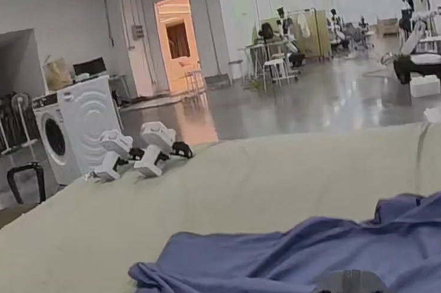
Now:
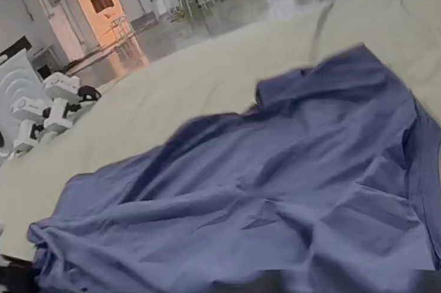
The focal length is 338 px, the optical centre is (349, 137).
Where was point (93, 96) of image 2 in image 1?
[186, 153]
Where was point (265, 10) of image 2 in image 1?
[335, 103]
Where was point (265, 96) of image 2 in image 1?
[384, 214]
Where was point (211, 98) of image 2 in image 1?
[322, 198]
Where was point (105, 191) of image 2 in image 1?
[223, 259]
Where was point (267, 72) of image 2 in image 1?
[382, 190]
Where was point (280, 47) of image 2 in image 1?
[383, 163]
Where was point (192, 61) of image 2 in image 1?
[293, 152]
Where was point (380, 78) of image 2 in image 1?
out of view
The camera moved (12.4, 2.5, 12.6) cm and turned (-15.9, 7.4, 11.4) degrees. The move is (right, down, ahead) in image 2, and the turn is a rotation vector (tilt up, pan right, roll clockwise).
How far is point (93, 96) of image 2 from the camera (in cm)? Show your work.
Match in image 1: (186, 153)
Lens distortion: too large to triangulate
Depth by eye ≈ 95.7 cm
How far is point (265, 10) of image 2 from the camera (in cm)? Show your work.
Match in image 1: (335, 103)
Lens distortion: too large to triangulate
Depth by eye ≈ 354.6 cm
